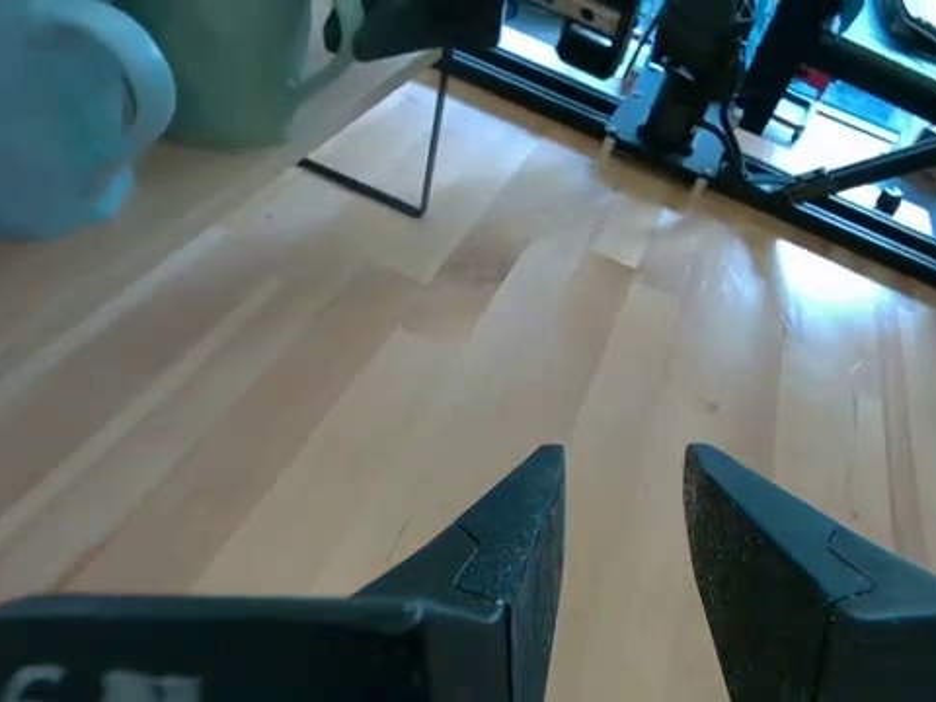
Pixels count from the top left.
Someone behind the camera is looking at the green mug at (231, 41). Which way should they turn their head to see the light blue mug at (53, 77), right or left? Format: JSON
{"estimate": "left"}
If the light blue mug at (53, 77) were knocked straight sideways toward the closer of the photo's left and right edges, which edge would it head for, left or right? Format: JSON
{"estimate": "left"}
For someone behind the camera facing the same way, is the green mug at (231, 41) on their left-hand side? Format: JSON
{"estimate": "yes"}
